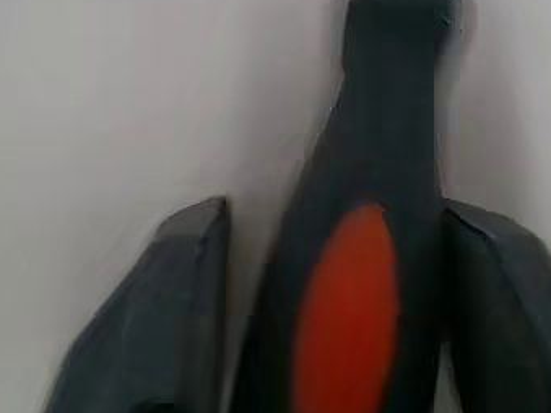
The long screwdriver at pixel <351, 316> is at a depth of 82 millimeters.
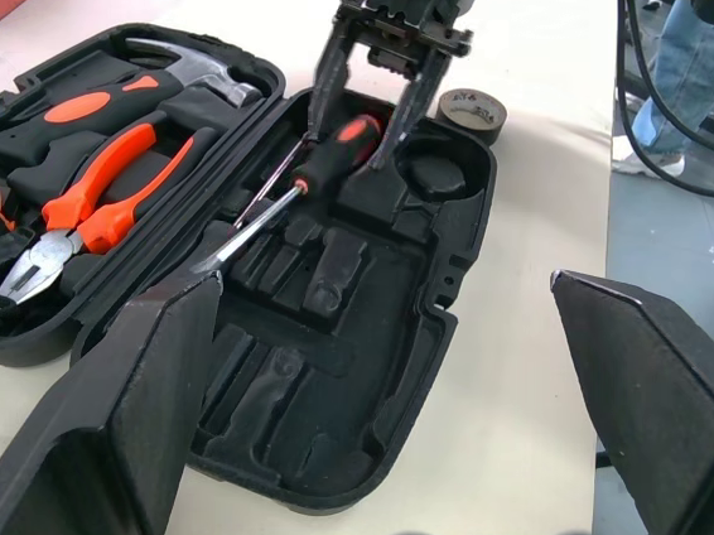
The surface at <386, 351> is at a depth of 232 millimeters.
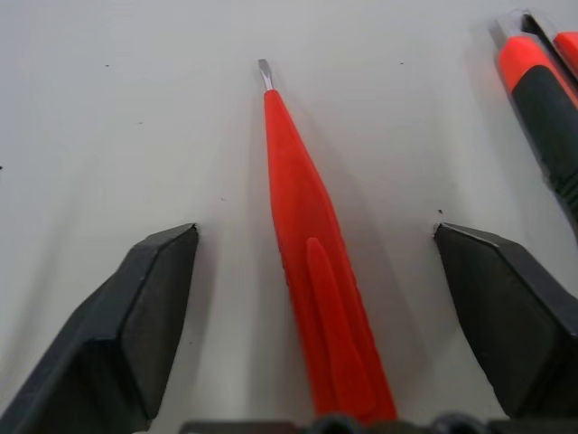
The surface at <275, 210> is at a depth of 100 millimeters.
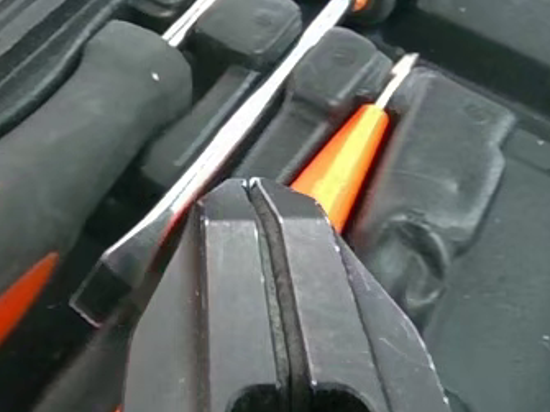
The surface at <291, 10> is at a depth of 133 millimeters.
